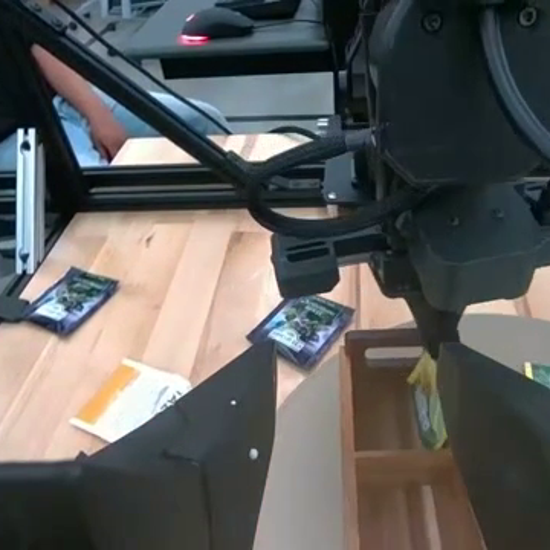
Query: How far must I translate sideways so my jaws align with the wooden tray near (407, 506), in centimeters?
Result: 4.6 centimeters to the right
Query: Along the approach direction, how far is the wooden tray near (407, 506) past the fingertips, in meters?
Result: 0.144 meters
